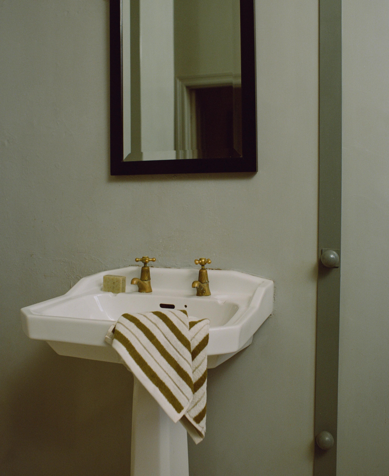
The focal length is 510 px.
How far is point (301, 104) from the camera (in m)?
1.342
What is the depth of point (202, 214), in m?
1.438
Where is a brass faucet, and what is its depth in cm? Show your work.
Location: (144, 275)
Opposite edges: (142, 292), (145, 256)
Size in the image = √((145 − 142)² + (292 − 256)²) = 36 px
Real size ≈ 10.2 cm
Distance = focal length × real size ÷ size in the image = 510 × 10.2 ÷ 36 = 144.5 cm
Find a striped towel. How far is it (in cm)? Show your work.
Location: (168, 362)
Opposite edges: (140, 313), (204, 435)
Size in the image = √((204 − 140)² + (435 − 313)²) = 138 px
Real size ≈ 27.9 cm
Distance = focal length × real size ÷ size in the image = 510 × 27.9 ÷ 138 = 103.1 cm
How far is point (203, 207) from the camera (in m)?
1.436
